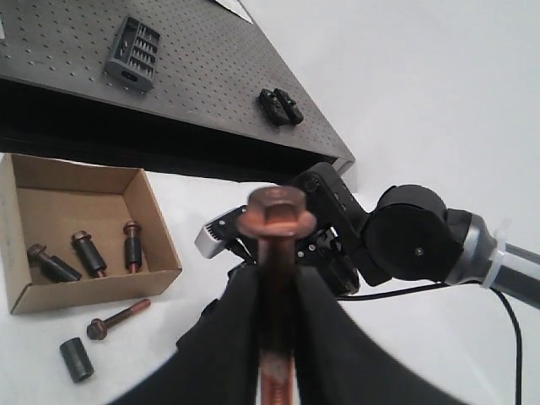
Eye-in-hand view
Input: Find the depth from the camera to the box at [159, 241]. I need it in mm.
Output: 470 millimeters
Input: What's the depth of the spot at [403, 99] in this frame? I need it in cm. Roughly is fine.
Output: 91 centimeters
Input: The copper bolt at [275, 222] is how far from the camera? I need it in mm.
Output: 106 millimeters
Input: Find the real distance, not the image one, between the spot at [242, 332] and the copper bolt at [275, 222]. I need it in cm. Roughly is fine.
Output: 3 centimeters
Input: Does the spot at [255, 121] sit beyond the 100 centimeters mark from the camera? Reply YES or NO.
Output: NO
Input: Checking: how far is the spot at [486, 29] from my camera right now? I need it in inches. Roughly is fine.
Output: 31 inches
